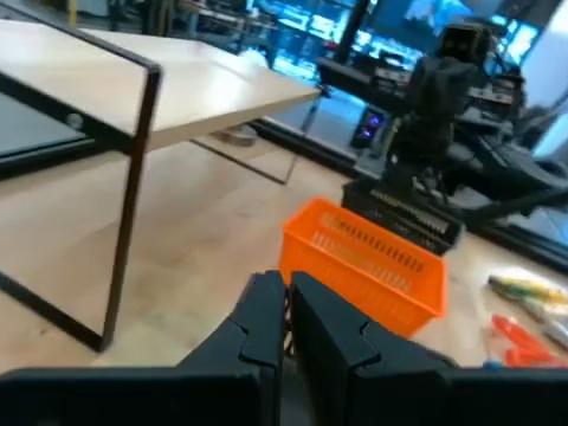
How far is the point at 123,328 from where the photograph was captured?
0.854 feet

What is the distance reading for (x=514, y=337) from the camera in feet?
1.411

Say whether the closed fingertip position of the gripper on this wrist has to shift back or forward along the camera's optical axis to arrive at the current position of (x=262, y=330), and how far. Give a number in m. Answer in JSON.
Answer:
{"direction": "back", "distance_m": 0.041}

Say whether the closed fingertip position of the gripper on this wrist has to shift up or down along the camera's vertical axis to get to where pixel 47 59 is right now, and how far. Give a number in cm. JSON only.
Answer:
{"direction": "up", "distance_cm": 11.8}

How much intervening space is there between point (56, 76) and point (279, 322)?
0.695 ft

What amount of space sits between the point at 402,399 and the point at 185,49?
48.3 centimetres

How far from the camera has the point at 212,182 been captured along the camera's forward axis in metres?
0.515

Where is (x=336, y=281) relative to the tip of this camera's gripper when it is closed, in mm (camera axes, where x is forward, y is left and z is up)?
(234, -46, -40)

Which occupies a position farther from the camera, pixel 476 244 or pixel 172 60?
pixel 476 244

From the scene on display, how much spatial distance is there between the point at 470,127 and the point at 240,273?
858 mm

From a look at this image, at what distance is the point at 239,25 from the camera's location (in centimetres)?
354.6

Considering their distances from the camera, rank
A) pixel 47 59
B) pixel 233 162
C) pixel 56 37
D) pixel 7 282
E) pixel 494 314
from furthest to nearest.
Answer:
pixel 233 162 > pixel 494 314 > pixel 56 37 > pixel 7 282 > pixel 47 59

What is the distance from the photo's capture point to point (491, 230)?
725 millimetres

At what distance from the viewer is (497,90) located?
51.0cm

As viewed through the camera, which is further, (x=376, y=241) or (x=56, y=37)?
(x=376, y=241)

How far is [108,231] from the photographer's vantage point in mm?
346

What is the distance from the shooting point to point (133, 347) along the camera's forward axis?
0.821 ft

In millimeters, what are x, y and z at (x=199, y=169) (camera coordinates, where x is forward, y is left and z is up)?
(537, 121, 61)

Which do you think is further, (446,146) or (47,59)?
(446,146)

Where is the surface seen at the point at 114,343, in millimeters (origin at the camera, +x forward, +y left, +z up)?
(247, 115, -88)

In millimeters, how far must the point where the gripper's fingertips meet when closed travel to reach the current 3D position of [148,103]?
110

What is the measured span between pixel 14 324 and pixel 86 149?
0.278 meters

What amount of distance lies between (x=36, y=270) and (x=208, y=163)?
1.063 feet

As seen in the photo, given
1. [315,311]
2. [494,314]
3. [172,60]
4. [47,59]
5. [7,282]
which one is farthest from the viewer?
[494,314]

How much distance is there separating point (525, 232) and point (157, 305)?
0.754 metres

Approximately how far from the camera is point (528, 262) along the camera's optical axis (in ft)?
2.266

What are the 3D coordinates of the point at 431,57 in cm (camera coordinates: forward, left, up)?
(52.7, -19.4, 20.6)
